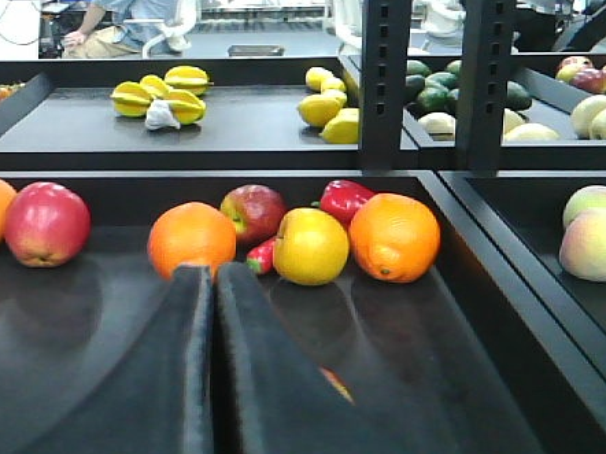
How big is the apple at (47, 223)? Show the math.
Physical span: about 9.4 cm
Edges: (47, 183), (47, 266)
Span in the image = 266 - 183 = 83 px
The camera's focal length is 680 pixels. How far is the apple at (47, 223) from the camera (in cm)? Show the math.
Distance from the camera = focal length * physical span / span in the image = 680 * 9.4 / 83 = 77.0 cm
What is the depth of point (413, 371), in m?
0.58
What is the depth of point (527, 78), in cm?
152.0
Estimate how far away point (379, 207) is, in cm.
72.2
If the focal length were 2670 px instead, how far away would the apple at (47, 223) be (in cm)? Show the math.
Distance from the camera = focal length * physical span / span in the image = 2670 * 9.4 / 83 = 302.4 cm
